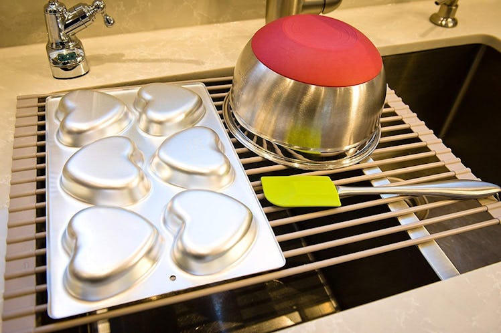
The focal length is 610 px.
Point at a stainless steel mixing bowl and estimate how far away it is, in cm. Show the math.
Position in the image: (303, 116)
Edges: (226, 100), (380, 132)
Size in pixels = sqrt((380 - 226)**2 + (132 - 100)**2) = 157 px
Physical size ~ 17.7 cm
Depth = focal length * physical size / size in pixels = 610 * 17.7 / 157 = 68.8 cm
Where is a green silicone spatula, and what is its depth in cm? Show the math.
Position in the image: (333, 192)
Edges: (263, 190), (500, 190)
Size in pixels = 500 - 263 = 237 px
Physical size ~ 25.8 cm
Depth = focal length * physical size / size in pixels = 610 * 25.8 / 237 = 66.4 cm
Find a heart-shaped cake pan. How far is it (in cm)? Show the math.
Position in the image: (138, 203)
Edges: (47, 219), (250, 185)
Size in pixels = sqrt((250 - 47)**2 + (219 - 185)**2) = 206 px
Physical size ~ 20.6 cm
Depth = focal length * physical size / size in pixels = 610 * 20.6 / 206 = 61.0 cm
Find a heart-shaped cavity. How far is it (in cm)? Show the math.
Position in the image: (108, 251)
Edges: (63, 282), (149, 222)
Size in pixels = sqrt((149 - 63)**2 + (282 - 222)**2) = 105 px
Physical size ~ 9.8 cm
Depth = focal length * physical size / size in pixels = 610 * 9.8 / 105 = 56.9 cm
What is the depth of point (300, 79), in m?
0.66
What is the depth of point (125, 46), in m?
0.89
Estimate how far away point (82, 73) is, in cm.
81.3
